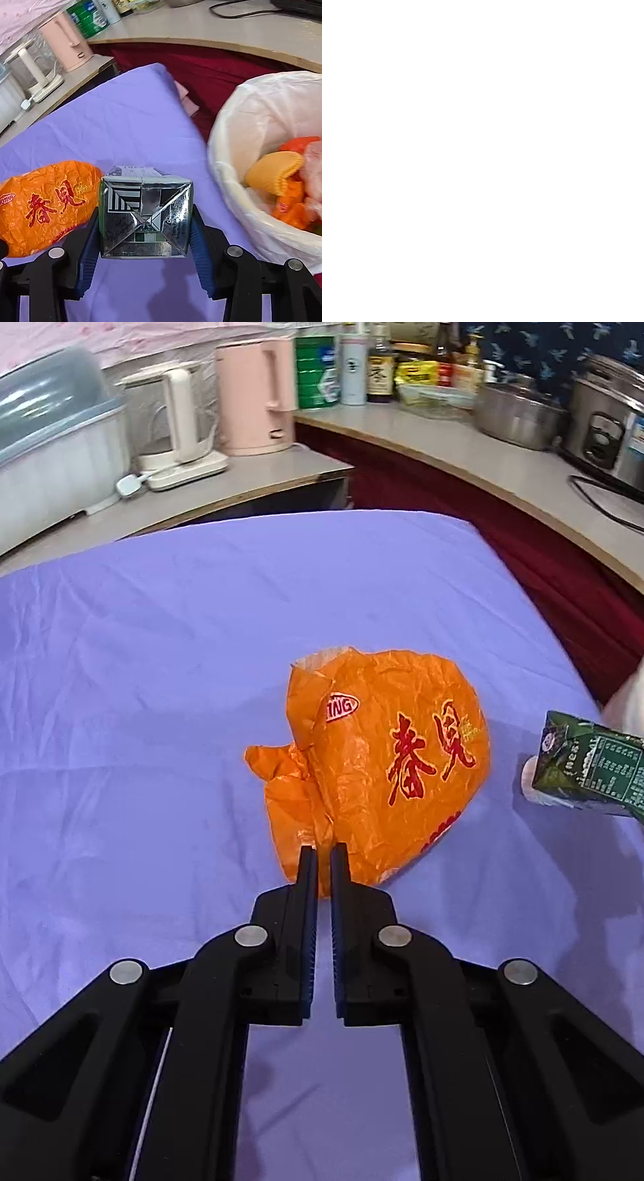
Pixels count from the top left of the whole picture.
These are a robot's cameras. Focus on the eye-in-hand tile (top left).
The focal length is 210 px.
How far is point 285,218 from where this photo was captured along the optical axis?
8.08 inches

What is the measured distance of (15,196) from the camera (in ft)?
0.61

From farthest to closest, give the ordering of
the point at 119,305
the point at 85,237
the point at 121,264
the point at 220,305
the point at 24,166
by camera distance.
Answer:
the point at 24,166 → the point at 121,264 → the point at 119,305 → the point at 220,305 → the point at 85,237

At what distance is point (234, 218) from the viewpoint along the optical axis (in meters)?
0.20

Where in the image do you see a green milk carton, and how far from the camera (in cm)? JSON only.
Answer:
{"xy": [146, 212], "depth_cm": 10.0}

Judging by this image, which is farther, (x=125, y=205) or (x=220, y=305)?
(x=220, y=305)

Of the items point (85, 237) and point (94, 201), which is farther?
point (94, 201)

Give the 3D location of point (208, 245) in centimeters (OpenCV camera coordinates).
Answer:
(2.0, 3.5, 8.3)

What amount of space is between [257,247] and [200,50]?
1.473 ft

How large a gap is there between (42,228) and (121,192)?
0.15m

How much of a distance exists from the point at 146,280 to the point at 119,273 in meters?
0.03

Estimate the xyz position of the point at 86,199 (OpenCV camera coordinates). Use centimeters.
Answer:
(-8.1, 4.2, 22.1)

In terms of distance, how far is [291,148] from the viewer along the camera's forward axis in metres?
0.28

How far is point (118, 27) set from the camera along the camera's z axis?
28.39 inches

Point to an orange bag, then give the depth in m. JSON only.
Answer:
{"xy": [41, 203], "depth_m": 0.198}

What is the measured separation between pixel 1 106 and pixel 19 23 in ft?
1.34

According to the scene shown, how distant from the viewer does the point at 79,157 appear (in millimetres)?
330

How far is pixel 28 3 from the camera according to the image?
0.60 meters

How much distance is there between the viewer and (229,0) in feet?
1.71

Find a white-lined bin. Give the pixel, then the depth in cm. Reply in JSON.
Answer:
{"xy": [247, 121], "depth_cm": 28.0}
